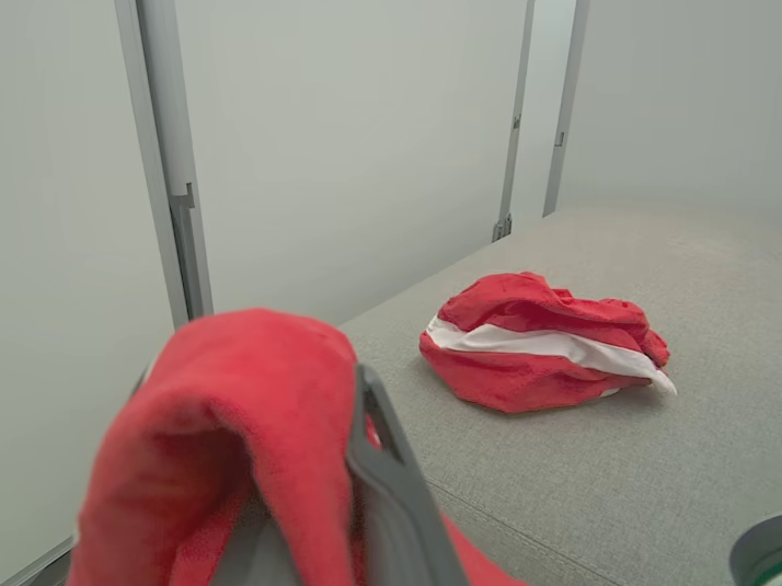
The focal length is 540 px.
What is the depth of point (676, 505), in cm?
38.8
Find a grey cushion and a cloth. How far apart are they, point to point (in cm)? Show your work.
Grey cushion: pixel (606, 491), depth ~ 40.5 cm
Cloth: pixel (532, 348), depth ~ 45.9 cm
Offset in the image plane ~ 11.5 cm
Depth offset = 45.9 - 40.5 = 5.4 cm
Total distance = sqrt(offset in the image plane**2 + depth offset**2) = sqrt(11.5**2 + 5.4**2) = 12.7 cm
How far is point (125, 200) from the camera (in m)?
0.657
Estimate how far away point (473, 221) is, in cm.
141.8
